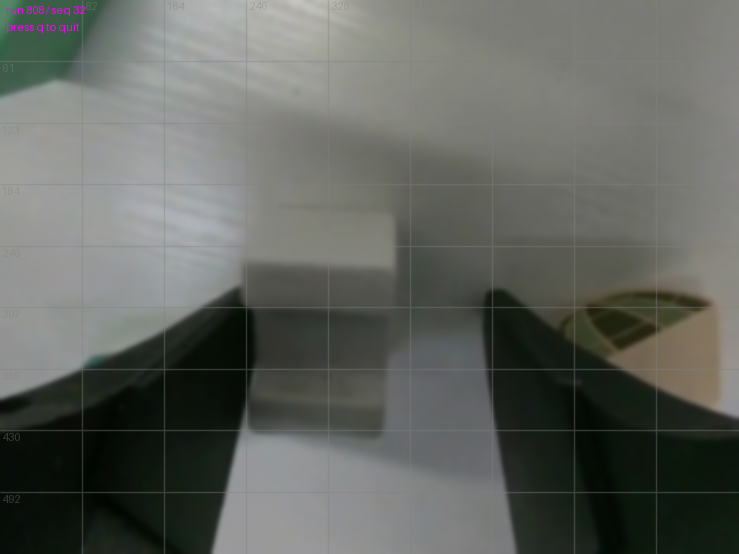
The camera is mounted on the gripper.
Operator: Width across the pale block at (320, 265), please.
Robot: 30 mm
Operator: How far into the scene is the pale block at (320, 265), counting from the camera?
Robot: 116 mm
